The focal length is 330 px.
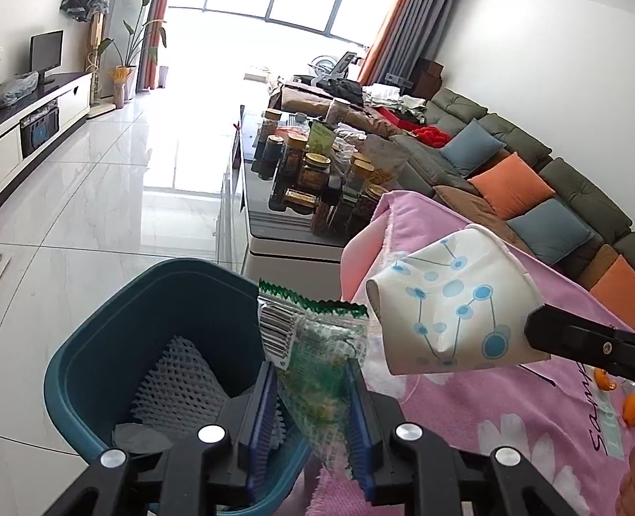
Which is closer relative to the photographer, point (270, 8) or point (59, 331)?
point (59, 331)

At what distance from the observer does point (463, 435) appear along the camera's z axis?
0.571ft

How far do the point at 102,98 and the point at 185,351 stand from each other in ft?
10.13

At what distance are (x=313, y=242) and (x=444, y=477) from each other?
84.9 centimetres

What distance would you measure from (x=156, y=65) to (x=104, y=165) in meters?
1.87

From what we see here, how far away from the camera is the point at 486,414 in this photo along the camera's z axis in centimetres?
19.2

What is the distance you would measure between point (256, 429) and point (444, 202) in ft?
5.75

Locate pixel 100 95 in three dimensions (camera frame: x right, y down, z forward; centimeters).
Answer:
(-190.8, -151.3, 223.2)

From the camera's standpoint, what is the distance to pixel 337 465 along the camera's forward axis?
0.343ft

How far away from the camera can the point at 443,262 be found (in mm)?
169

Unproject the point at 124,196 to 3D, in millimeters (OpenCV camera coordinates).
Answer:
(-946, -320, 1418)

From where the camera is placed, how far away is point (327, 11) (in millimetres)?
3793

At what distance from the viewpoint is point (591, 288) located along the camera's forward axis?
1211 millimetres

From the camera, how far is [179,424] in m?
0.27

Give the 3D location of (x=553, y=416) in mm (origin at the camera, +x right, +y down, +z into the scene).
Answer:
(209, 132, 210)

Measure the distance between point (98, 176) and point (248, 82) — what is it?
3.12 m

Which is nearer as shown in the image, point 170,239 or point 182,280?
point 182,280

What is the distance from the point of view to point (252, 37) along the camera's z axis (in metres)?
3.80

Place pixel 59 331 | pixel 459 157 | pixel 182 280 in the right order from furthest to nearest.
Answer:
pixel 459 157
pixel 59 331
pixel 182 280

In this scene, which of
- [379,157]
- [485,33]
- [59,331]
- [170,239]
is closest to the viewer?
[59,331]

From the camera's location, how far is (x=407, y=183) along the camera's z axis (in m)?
2.02

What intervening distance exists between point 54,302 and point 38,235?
0.43m

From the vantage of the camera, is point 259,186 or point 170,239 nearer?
point 259,186
